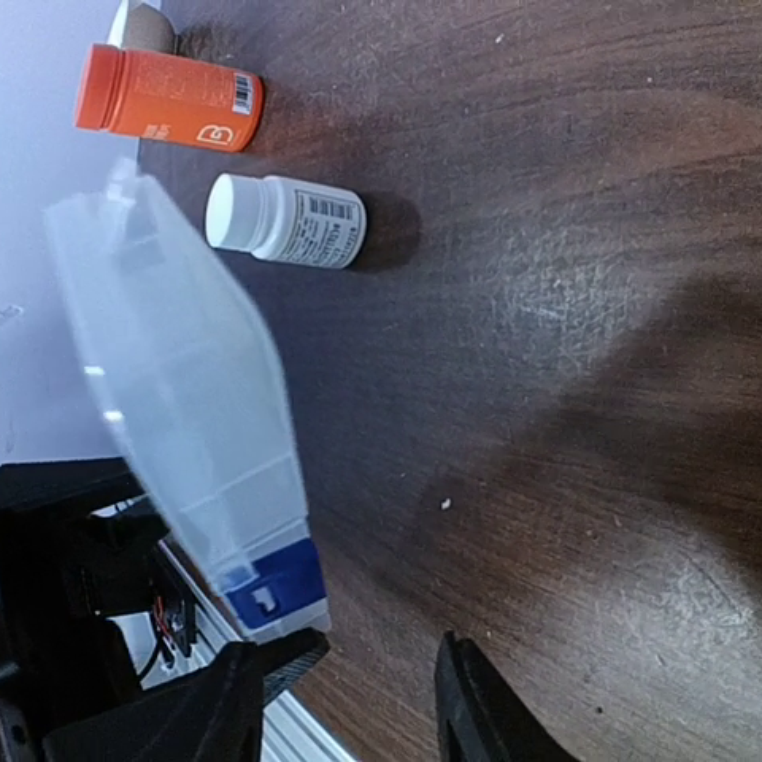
Answer false or true: the small white bottle at 273,218 is to the right of the orange bottle at 143,94.
true
In the picture, if the orange bottle at 143,94 slid a little to the right, would the sideways gap between the orange bottle at 143,94 and the small white bottle at 273,218 widen?
no
Scrolling through this picture from its upper end, which of the small white bottle at 273,218 or the orange bottle at 143,94 do you come across first?
the orange bottle
